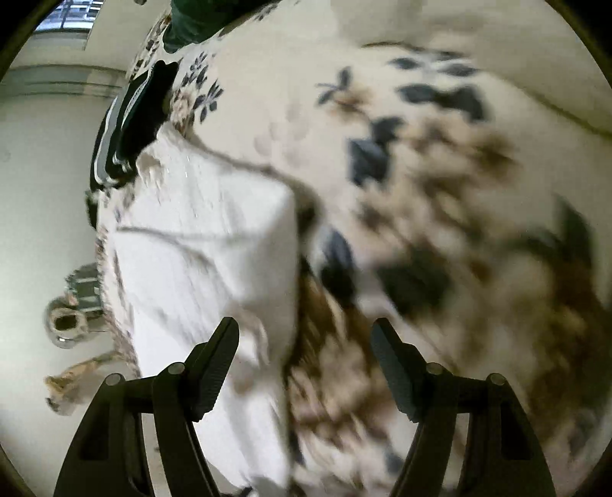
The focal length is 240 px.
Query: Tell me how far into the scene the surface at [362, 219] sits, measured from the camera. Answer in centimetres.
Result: 15.8 centimetres
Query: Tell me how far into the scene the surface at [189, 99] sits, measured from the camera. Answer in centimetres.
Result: 27.5 centimetres
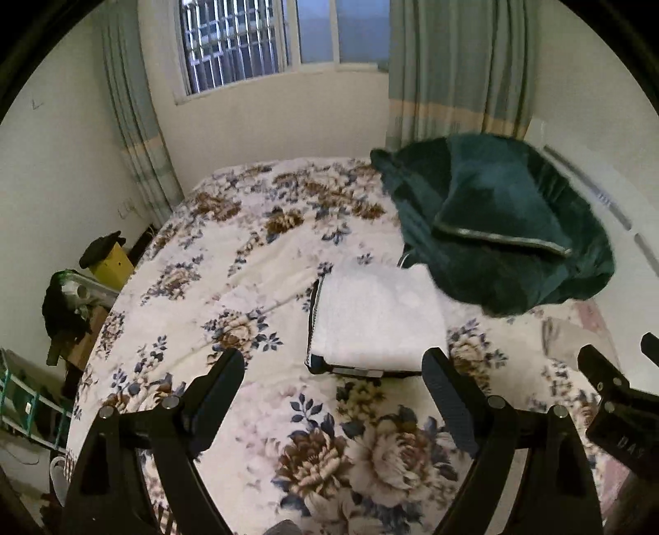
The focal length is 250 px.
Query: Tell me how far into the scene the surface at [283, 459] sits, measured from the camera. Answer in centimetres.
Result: 39.0 centimetres
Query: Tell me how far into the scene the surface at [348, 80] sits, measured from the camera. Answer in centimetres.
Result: 105.7 centimetres
